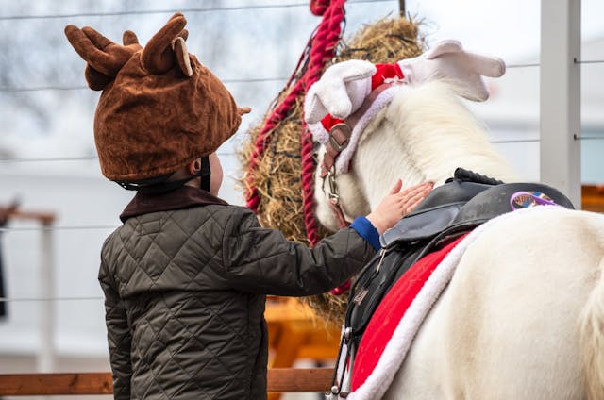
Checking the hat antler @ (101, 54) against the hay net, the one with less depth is the hat antler.
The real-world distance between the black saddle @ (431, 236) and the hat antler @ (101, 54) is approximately 2.3 ft.
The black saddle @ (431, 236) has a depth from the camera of 6.7 ft.
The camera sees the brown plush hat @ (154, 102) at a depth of 7.5 ft.
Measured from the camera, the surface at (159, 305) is 7.5 ft away.
